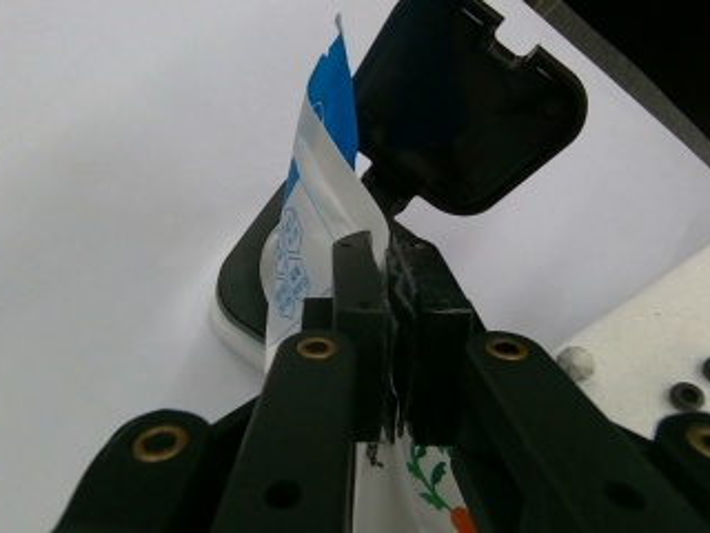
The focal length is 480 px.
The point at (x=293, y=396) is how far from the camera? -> 2.5 inches.
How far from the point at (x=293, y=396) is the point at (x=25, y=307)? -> 8.7 inches.
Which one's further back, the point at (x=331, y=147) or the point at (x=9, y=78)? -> The point at (x=9, y=78).
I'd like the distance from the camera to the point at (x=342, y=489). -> 2.0 inches.
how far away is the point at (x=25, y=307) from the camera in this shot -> 8.8 inches.
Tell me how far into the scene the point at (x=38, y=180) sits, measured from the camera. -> 9.5 inches.
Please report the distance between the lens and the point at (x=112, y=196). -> 9.8 inches.
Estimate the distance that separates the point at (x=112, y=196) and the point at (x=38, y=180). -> 1.4 inches.
